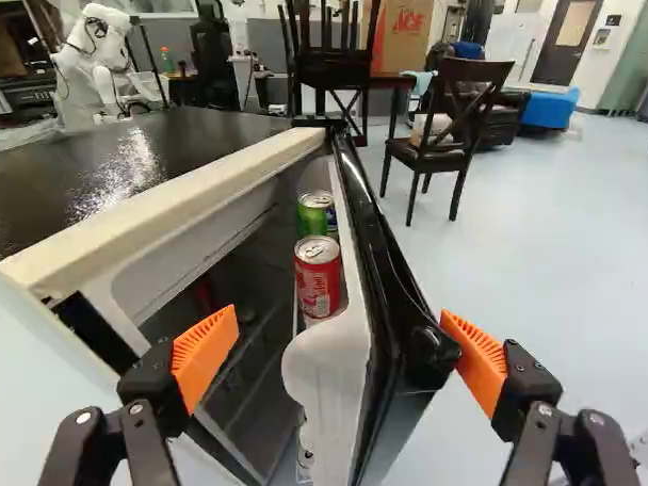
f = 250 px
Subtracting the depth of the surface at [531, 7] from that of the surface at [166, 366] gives -18 ft.
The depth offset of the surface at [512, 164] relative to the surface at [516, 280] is 5 ft.
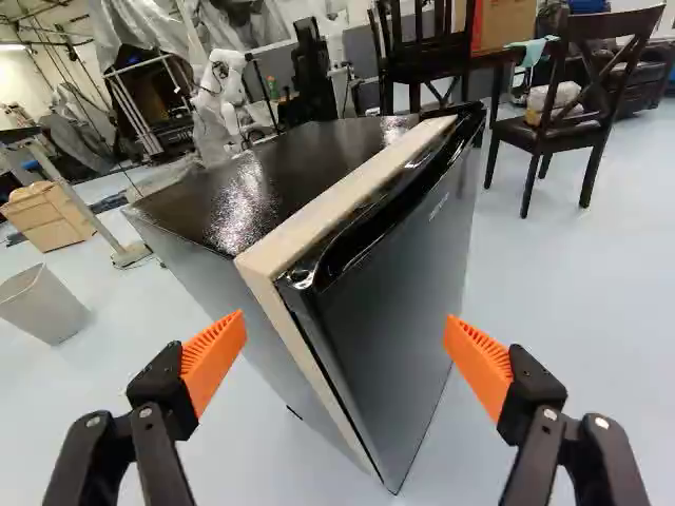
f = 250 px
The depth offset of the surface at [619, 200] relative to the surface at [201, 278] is 4 ft.
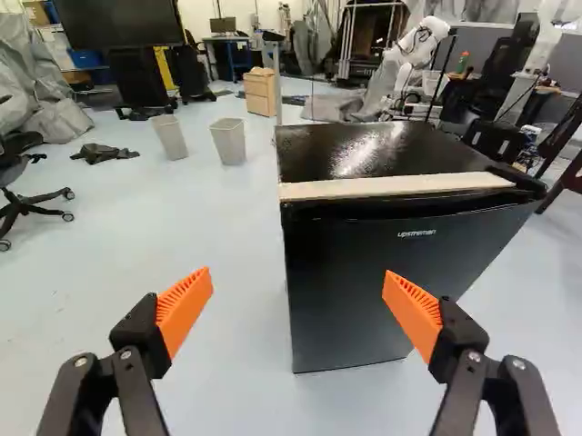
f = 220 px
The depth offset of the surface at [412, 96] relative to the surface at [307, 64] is -16 ft.
